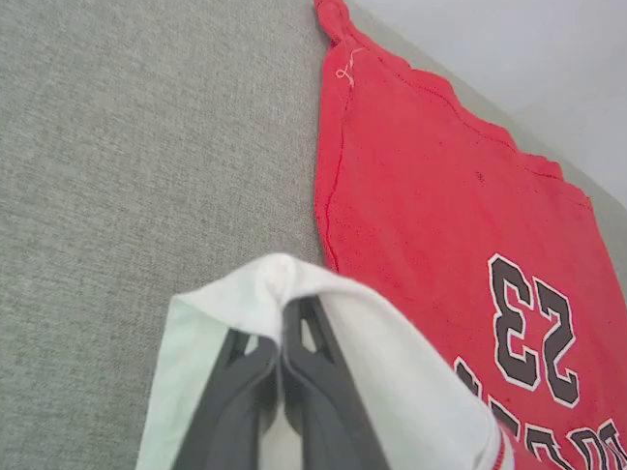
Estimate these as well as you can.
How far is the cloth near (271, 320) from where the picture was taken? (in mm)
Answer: About 85 mm.
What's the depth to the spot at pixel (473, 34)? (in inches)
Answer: About 22.2 in.
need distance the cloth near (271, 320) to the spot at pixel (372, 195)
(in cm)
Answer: About 16.9 cm.
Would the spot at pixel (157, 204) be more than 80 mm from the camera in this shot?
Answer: Yes.
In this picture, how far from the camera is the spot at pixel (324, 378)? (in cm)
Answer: About 7.4 cm.
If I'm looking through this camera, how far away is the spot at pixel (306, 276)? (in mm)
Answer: About 96 mm.
